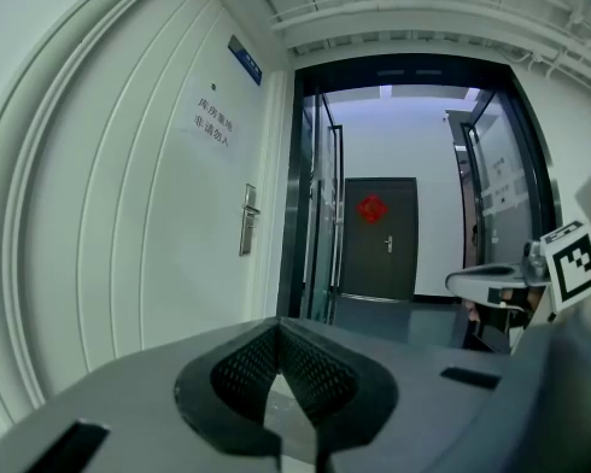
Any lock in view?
yes
